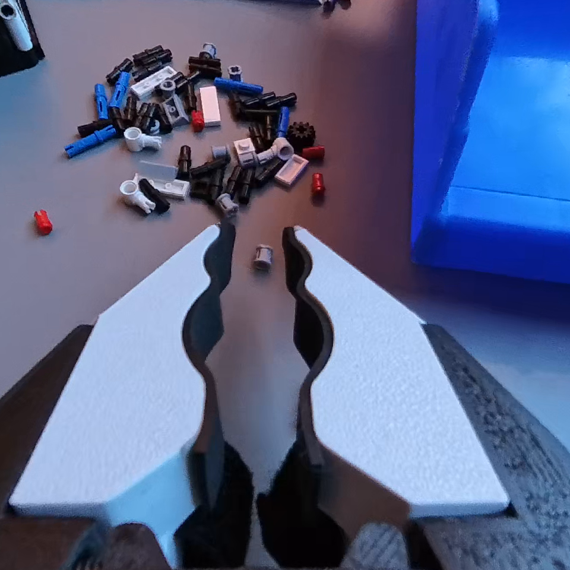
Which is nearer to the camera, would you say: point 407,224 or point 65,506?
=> point 65,506
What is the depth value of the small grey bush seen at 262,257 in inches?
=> 7 inches
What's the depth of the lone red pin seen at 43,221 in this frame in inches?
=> 7 inches
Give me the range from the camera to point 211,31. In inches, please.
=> 10 inches
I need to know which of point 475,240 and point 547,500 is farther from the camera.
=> point 475,240
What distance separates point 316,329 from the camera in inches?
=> 4 inches
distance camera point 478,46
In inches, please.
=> 4 inches
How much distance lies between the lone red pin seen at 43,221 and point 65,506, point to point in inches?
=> 6 inches
